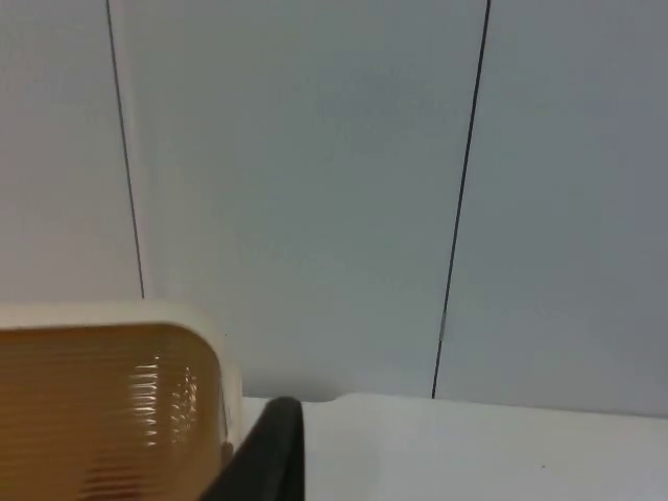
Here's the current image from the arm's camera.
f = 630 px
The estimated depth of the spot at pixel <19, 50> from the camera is 700 millimeters.
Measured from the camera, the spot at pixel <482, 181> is 732 millimeters away.
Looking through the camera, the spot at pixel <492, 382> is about 876 millimeters away.
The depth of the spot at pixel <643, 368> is 845 millimeters.
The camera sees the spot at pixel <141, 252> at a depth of 817 millimeters.
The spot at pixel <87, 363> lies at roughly 548 millimeters from the camera.
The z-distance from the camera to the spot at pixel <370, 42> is 665 millimeters.
